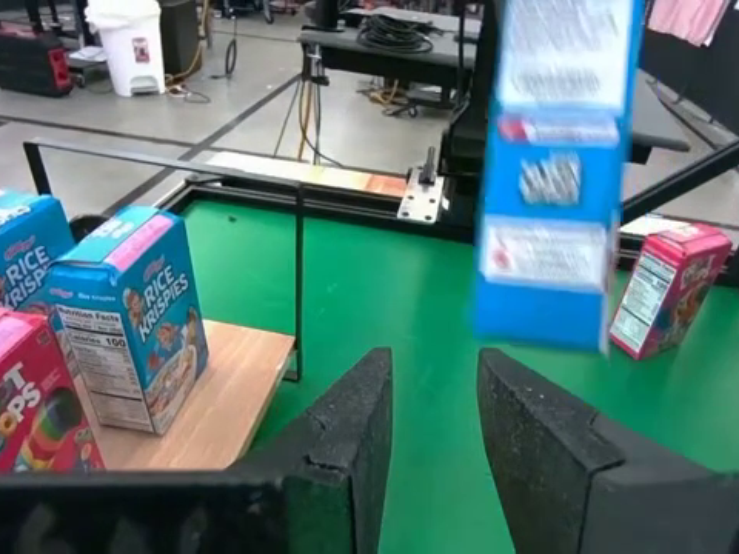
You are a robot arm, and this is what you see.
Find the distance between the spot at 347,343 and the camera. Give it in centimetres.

Approx. 47 cm

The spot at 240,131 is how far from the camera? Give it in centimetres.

Approx. 335 cm

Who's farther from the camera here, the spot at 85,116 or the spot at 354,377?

The spot at 85,116

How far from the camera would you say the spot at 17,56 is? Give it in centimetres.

Approx. 346 cm

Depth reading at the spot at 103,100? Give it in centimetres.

Approx. 363 cm

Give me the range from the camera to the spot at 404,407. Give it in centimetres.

Approx. 41 cm

